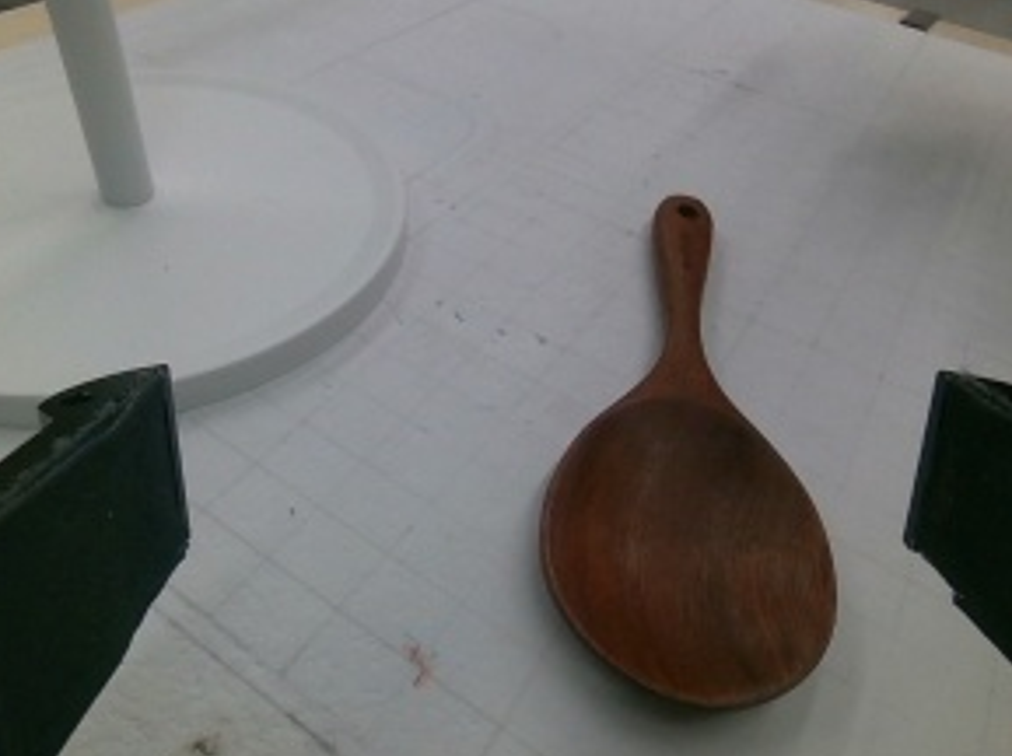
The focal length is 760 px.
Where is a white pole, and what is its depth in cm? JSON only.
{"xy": [127, 187], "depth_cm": 27.4}
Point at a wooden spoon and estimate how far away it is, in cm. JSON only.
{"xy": [688, 568], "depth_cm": 19.1}
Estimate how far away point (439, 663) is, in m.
0.178
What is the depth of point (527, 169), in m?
0.344
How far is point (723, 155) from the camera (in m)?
0.372
